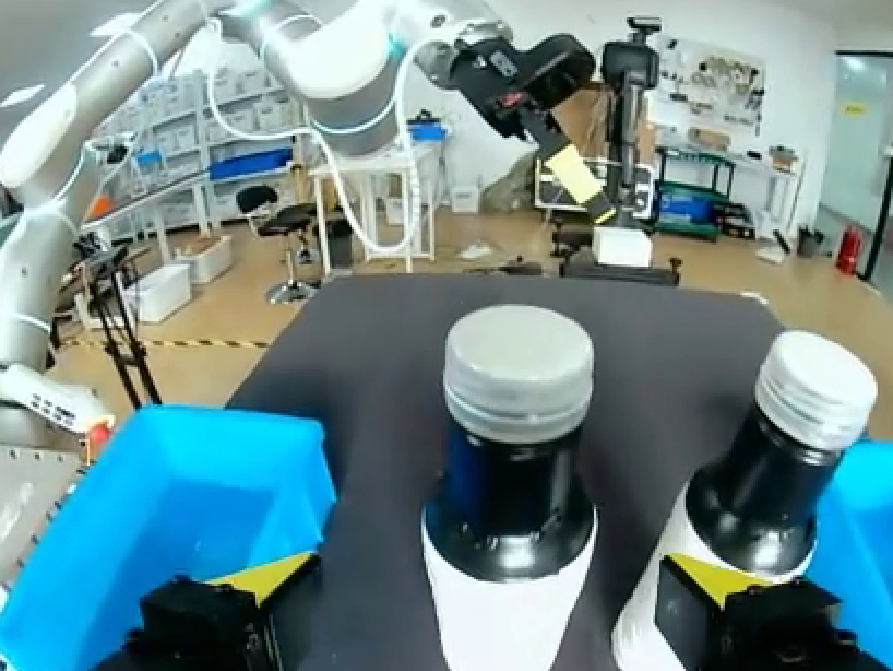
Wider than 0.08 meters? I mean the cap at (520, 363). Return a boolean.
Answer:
false
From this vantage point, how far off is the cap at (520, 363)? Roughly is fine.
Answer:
0.11 meters
